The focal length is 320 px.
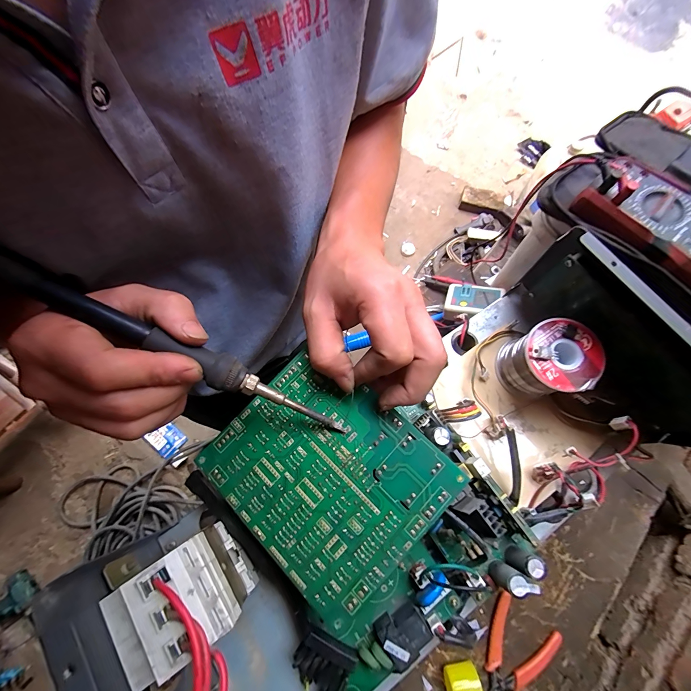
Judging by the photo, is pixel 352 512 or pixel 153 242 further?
pixel 153 242

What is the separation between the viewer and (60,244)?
0.20m

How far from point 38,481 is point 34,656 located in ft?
1.32

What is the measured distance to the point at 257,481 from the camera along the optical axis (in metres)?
0.22

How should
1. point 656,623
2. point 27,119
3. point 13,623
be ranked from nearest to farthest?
point 27,119 → point 656,623 → point 13,623

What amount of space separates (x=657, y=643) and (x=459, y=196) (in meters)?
1.46

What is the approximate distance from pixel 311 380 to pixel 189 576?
0.436ft

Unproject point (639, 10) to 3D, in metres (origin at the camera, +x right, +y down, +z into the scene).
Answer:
(1.422, -1.620, 1.541)

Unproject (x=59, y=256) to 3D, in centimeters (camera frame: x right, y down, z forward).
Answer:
(-19.0, -5.9, 21.2)

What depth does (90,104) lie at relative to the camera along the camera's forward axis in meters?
0.14

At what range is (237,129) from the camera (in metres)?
0.18

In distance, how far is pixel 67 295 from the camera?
0.543ft

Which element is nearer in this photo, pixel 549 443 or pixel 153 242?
pixel 153 242

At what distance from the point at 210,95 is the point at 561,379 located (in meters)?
0.29

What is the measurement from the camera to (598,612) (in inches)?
15.15

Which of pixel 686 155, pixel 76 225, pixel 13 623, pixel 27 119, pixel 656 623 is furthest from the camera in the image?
pixel 13 623

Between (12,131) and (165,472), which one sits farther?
(165,472)

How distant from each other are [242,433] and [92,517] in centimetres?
102.7

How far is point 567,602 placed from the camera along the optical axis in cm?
38.9

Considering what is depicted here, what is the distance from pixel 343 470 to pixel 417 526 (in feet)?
0.18

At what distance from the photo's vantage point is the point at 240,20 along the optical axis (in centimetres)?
15.1

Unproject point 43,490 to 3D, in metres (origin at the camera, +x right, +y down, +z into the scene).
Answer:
(-0.852, 0.409, 0.900)

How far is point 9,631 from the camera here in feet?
2.48
